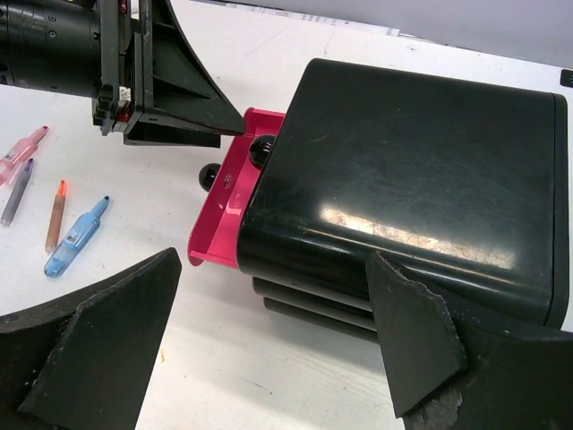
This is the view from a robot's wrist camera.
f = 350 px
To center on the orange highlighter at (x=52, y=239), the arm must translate left.
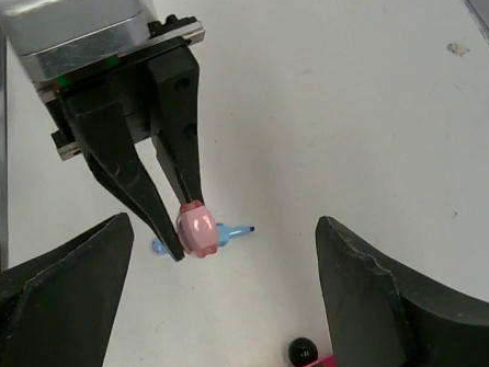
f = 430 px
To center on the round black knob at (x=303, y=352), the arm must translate right.
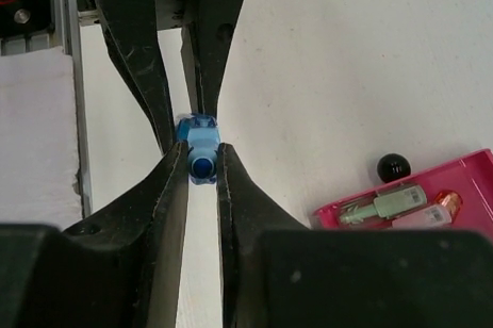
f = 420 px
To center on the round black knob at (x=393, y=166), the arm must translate right.
